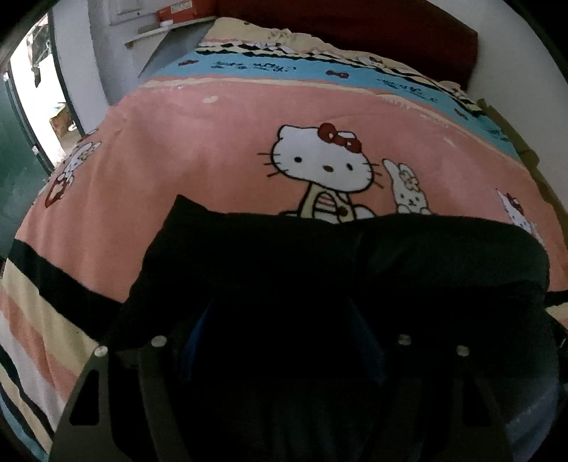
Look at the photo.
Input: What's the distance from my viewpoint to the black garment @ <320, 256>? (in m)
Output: Seen from the camera, the black garment @ <320, 256> lies at a depth of 0.132 metres.
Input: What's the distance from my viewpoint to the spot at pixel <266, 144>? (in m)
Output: Seen from the camera, the spot at pixel <266, 144> lies at a depth of 0.262 metres.
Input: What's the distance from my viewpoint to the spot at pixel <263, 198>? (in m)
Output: Seen from the camera, the spot at pixel <263, 198> lies at a depth of 0.210 metres.
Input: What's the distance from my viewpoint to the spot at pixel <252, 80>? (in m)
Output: Seen from the camera, the spot at pixel <252, 80> lies at a depth of 0.413 metres.
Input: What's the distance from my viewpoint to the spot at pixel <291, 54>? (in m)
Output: Seen from the camera, the spot at pixel <291, 54> lies at a depth of 0.577 metres.
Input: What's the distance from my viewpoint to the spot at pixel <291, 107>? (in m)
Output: Seen from the camera, the spot at pixel <291, 107> lies at a depth of 0.330 metres.
